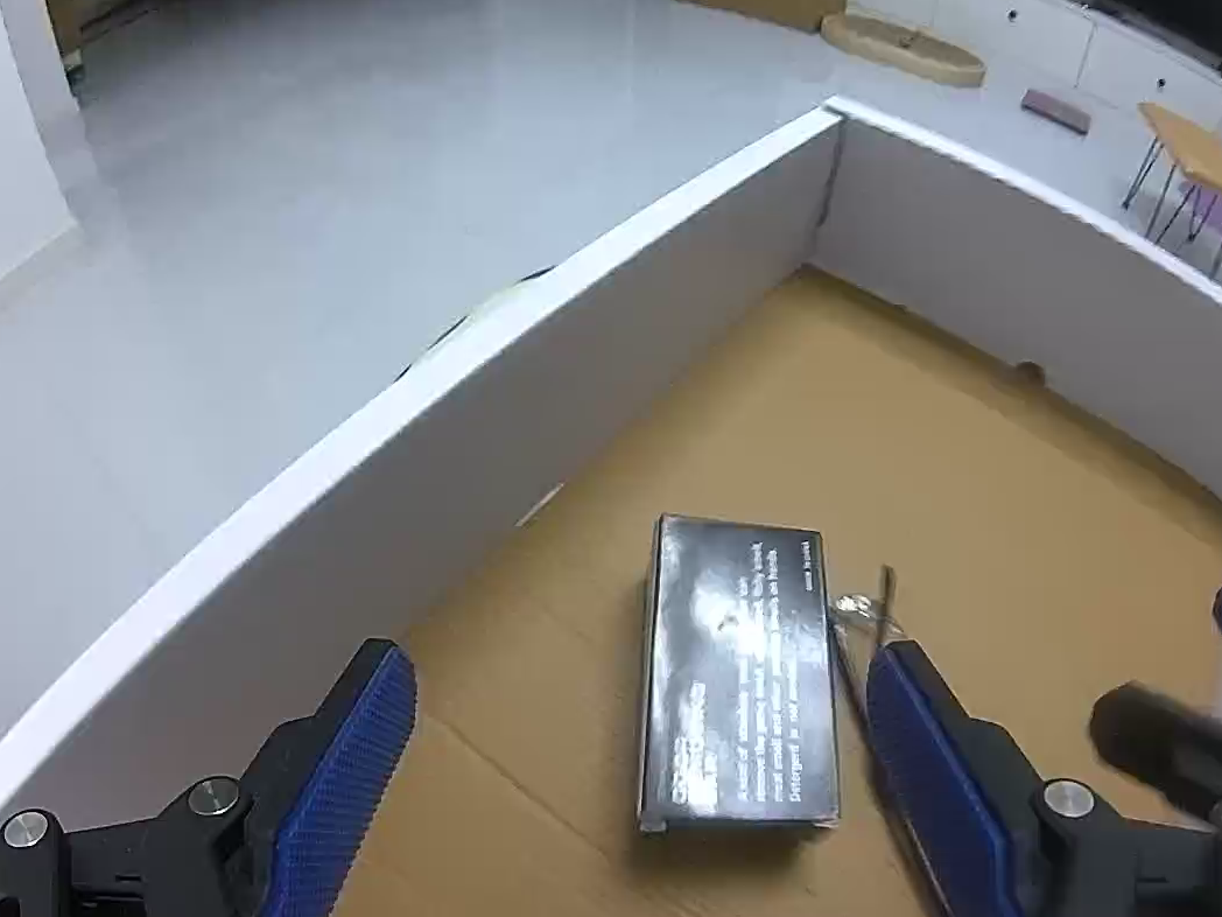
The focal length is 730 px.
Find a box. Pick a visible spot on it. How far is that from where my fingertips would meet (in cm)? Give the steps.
Where the fingertips would meet: pixel (631, 660), depth ≈ 13.1 cm
Box: pixel (739, 656), depth ≈ 21.0 cm
Ahead = object depth - fingertip depth = 21.0 - 13.1 = 7.9 cm
Right of the fingertips ≈ 3.2 cm
Down from the fingertips ≈ 2.0 cm
Total distance = sqrt(ahead^2 + right^2 + down^2) = sqrt(7.9^2 + 3.2^2 + 2.0^2) = 8.8 cm
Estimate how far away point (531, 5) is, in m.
2.380
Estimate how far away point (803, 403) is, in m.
0.324
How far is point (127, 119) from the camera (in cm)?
180.3
